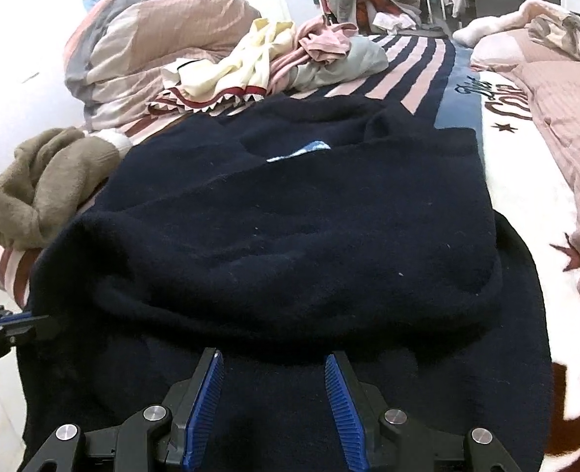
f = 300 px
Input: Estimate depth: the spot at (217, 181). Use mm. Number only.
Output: 206
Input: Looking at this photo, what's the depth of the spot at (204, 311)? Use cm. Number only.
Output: 14.7
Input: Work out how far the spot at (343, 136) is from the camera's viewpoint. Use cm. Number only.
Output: 29.9
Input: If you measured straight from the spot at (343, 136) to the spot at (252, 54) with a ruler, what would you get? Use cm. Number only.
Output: 37.6
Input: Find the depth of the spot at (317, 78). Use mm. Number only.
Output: 534
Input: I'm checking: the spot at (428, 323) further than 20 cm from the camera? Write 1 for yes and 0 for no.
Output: 0
